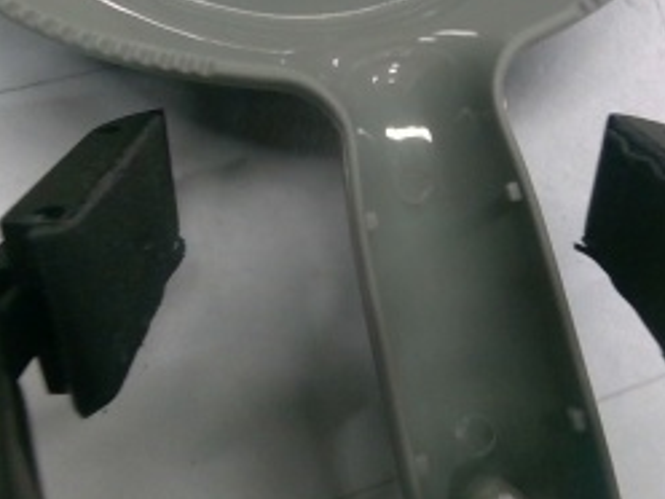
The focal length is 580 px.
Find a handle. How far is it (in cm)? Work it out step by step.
Location: (492, 411)
Endpoints: (368, 314), (557, 274)
Apparent span = √((557 − 368)² + (314 − 274)²) = 193 px
Actual span ≈ 2.8 cm
Depth = focal length × actual span ÷ apparent span = 580 × 2.8 ÷ 193 = 8.4 cm
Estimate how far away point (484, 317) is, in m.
0.089
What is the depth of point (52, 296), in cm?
6.9
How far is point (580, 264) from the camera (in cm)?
12.4
